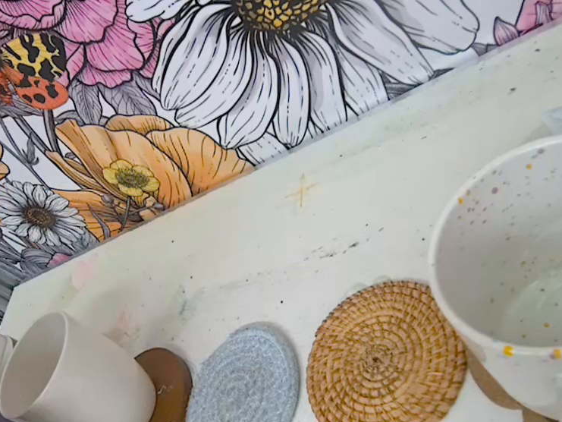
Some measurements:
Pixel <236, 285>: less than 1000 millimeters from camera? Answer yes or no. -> yes
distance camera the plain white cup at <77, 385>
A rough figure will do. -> approximately 339 millimeters
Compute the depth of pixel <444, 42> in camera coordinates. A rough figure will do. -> approximately 448 millimeters
